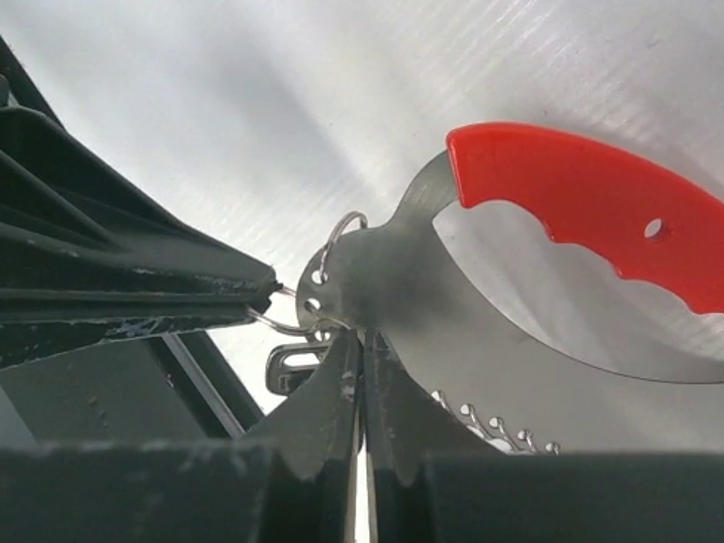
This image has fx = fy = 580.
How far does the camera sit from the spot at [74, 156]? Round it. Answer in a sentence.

It's 15 cm away.

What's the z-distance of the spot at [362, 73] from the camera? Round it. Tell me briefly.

21 cm.

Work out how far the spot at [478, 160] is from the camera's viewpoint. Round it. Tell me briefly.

Around 15 cm.

